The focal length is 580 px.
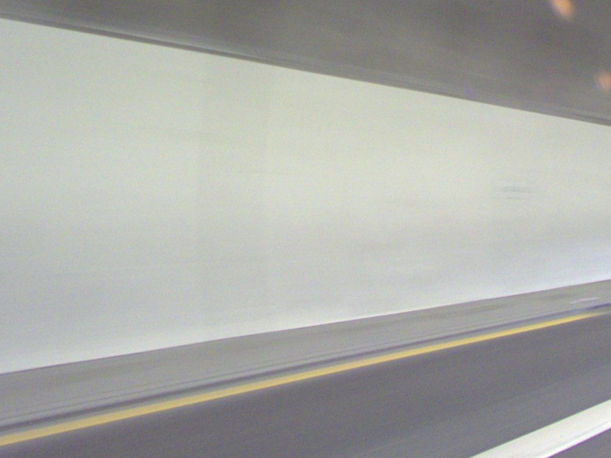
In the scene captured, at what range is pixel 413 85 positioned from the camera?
778cm

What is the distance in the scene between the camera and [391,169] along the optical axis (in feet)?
26.2

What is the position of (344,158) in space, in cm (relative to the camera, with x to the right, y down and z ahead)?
(51, -89, 757)

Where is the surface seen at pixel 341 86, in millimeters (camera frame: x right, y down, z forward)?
(458, -1728, 7261)

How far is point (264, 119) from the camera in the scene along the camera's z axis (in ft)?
22.6

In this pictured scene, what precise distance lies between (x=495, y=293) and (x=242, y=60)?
205 inches

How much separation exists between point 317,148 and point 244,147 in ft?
3.25

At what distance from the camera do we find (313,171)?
734 cm

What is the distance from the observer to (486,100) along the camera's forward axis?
8594 mm

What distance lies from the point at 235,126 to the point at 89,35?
1.68 metres

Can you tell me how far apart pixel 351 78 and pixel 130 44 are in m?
2.64

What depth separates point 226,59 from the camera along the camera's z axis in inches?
253

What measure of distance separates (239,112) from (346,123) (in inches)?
57.8

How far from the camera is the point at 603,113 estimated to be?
1031 centimetres

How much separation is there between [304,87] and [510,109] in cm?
383

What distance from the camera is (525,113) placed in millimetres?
9174

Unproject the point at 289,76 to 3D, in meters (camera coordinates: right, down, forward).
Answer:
(-0.17, -1.73, 6.87)

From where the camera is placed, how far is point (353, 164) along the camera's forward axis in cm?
765
